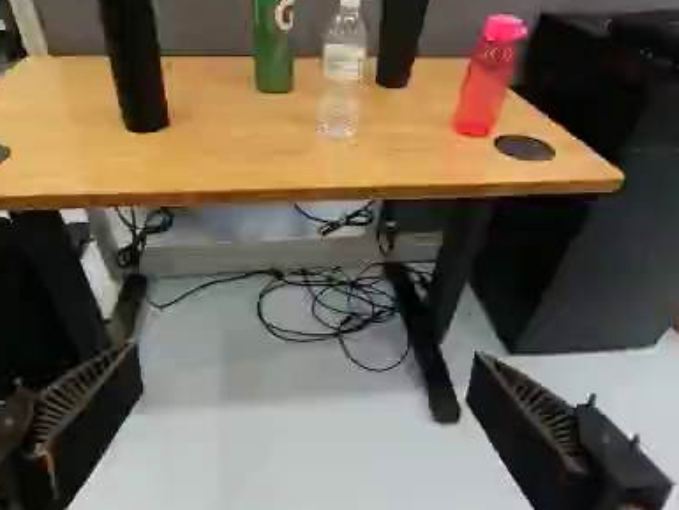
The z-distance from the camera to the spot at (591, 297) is 115.1 centimetres.
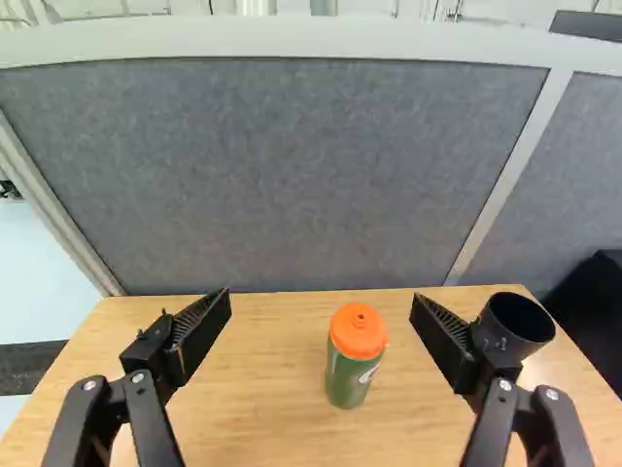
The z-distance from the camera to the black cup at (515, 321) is 39.1 centimetres.
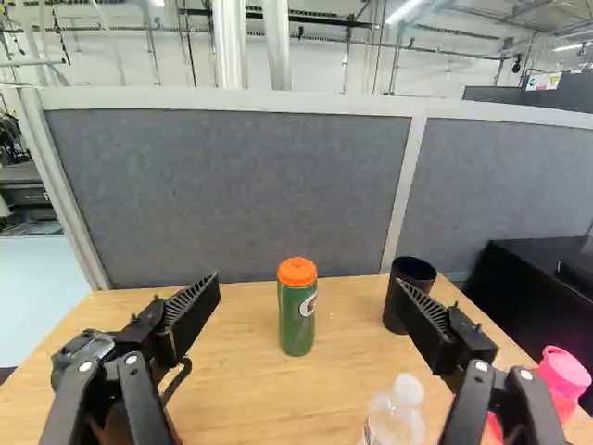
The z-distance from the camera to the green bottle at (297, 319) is 41.6 centimetres.
